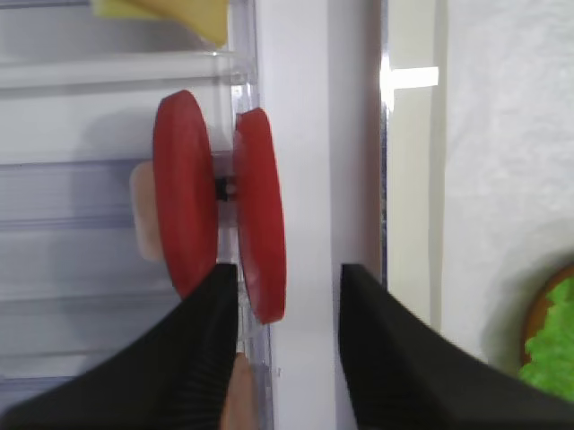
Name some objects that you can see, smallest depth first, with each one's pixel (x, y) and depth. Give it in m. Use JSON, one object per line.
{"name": "red oval object", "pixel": [261, 227], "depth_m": 0.140}
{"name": "red oval object", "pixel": [186, 190], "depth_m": 0.145}
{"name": "beige plastic object", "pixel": [142, 179], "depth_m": 0.161}
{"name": "beige plastic object", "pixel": [240, 408], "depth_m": 0.189}
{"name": "green lettuce", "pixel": [551, 369], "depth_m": 0.212}
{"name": "brown bowl", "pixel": [535, 316], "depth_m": 0.217}

